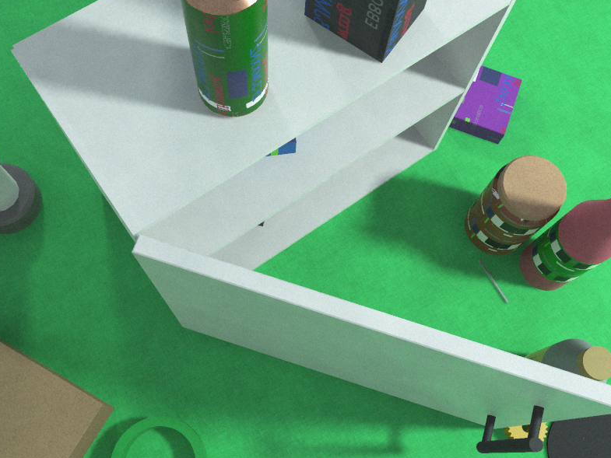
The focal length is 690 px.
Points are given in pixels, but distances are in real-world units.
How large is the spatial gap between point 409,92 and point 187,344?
36.0cm

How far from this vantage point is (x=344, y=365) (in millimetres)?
658

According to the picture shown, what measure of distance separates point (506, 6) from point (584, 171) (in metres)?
0.342

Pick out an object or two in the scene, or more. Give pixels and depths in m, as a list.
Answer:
- jar (515, 204): 0.681 m
- box (487, 105): 0.836 m

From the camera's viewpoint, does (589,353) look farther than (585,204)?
No

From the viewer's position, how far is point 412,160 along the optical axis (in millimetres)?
832

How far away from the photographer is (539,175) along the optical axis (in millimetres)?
692

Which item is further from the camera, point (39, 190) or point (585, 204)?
point (39, 190)

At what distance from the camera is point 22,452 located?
0.661 meters

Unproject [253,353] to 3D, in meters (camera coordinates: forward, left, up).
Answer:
(0.756, 0.057, -0.137)

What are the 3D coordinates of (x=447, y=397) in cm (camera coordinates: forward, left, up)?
(64.4, -13.3, -15.8)

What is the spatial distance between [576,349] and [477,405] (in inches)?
4.25

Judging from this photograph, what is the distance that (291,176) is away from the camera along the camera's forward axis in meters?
0.661

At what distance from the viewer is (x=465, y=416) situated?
2.364 ft

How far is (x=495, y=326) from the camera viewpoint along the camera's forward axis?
2.553 feet

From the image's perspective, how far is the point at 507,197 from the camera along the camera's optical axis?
0.684m

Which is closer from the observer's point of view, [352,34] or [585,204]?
[352,34]

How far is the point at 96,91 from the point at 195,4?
0.159 metres
